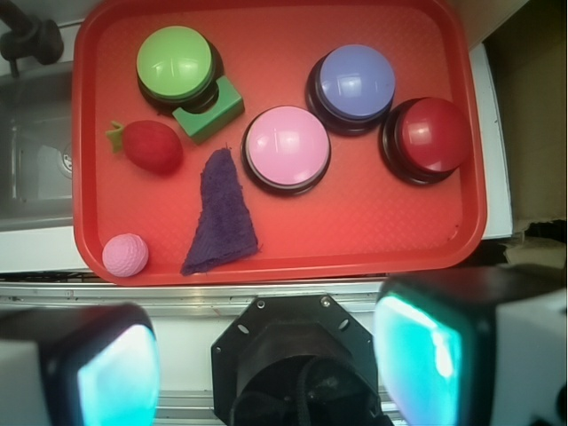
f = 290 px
How distant is the spot at (292, 80) from the red tray at (390, 240)?
=> around 0.191 m
How far is the red tray at (390, 240) from me, looking through this camera?
=> around 0.293 m
Give me the range from the camera to the spot at (269, 327).
=> around 0.260 m
Compute the depth of the spot at (360, 139) in camera coordinates.
=> around 0.295 m
Is the separation between the spot at (185, 333) and the camera under 0.2 m?
=> no
